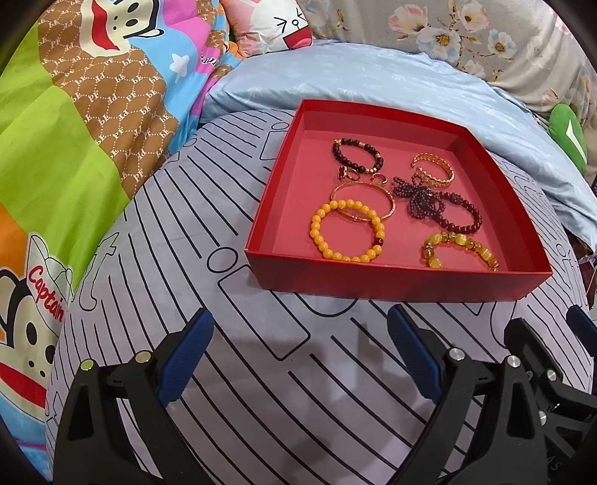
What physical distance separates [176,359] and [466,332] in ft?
0.614

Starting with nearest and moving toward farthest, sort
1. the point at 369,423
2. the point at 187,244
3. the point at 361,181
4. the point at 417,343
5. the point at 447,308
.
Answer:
the point at 417,343 → the point at 369,423 → the point at 447,308 → the point at 187,244 → the point at 361,181

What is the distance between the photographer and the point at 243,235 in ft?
0.628

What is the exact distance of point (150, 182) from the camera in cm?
24.9

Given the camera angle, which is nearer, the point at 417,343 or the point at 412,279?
the point at 417,343

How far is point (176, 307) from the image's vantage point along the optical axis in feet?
0.504

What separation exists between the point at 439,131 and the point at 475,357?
0.928ft

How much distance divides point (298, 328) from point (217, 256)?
0.087m

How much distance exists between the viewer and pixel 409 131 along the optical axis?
26.3 centimetres

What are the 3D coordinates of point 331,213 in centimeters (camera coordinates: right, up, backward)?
(3.0, 2.5, -19.9)

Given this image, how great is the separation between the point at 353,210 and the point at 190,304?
0.157 meters

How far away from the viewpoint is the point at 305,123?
0.928 feet

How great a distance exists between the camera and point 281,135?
0.290m

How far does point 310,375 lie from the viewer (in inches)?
5.02

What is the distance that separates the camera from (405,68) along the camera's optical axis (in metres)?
0.513

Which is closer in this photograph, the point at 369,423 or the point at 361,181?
the point at 369,423

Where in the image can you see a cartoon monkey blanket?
[75,131]

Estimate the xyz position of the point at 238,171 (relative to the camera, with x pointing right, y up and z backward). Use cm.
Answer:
(-6.7, 8.1, -24.5)
